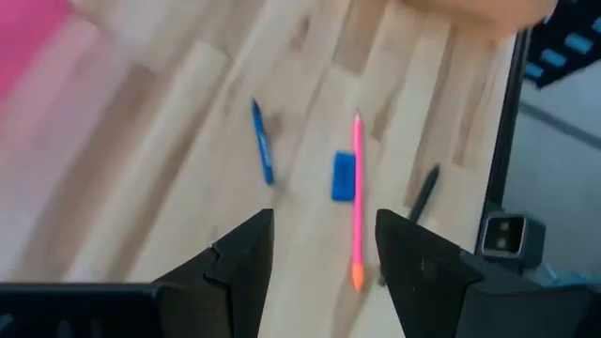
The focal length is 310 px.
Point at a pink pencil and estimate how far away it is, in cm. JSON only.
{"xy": [358, 130], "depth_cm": 33.1}
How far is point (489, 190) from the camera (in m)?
0.354
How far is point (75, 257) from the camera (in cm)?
25.4
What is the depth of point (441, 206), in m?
0.336
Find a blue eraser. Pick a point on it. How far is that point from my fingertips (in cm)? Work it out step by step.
Where the fingertips would meet: pixel (330, 225), depth: about 11.0 cm
Blue eraser: pixel (343, 176), depth: about 31.5 cm
Forward = object depth - fingertip depth = 31.5 - 11.0 = 20.5 cm
Right of the fingertips: about 3.2 cm
Down from the fingertips: about -1.4 cm
Total distance = sqrt(forward^2 + right^2 + down^2) = sqrt(20.5^2 + 3.2^2 + (-1.4)^2) = 20.8 cm
